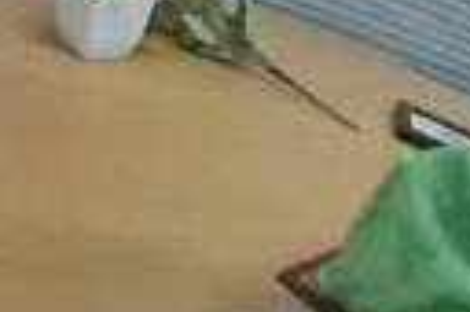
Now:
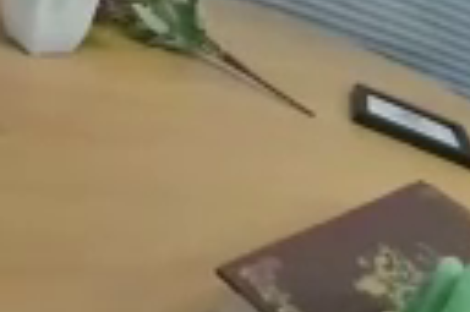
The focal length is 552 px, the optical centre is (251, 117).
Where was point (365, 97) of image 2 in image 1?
[408, 114]
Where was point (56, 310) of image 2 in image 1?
[113, 309]
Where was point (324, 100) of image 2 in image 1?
[369, 116]
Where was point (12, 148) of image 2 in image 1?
[67, 150]
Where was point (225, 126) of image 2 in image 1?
[272, 137]
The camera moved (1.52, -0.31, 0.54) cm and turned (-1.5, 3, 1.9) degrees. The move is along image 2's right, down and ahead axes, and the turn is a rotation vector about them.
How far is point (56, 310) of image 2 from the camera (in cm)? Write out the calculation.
In image 1: (113, 309)
Lens distortion: too large to triangulate
Estimated depth ≈ 23.9 cm
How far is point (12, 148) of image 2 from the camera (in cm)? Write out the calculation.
In image 1: (67, 150)
Lens distortion: too large to triangulate
Estimated depth ≈ 33.8 cm
